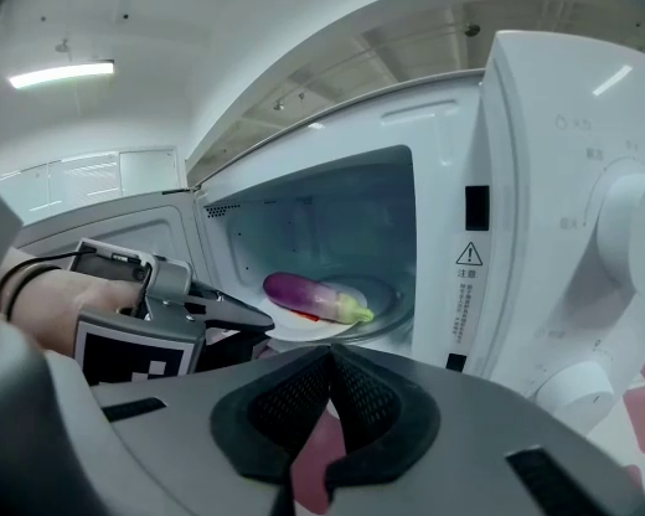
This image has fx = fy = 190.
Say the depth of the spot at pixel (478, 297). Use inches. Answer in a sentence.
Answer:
The camera sees the spot at pixel (478, 297) at a depth of 3.2 in.
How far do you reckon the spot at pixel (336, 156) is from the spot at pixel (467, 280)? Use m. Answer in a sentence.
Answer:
As the crow flies, the spot at pixel (336, 156) to the spot at pixel (467, 280) is 0.106 m.
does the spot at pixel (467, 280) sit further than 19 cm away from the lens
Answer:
No.
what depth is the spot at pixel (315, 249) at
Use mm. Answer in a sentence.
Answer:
The spot at pixel (315, 249) is at a depth of 470 mm.
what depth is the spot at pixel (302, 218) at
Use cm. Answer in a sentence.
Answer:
Along the camera's viewing axis, the spot at pixel (302, 218) is 43.6 cm out.
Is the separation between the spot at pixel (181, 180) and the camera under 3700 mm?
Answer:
Yes.
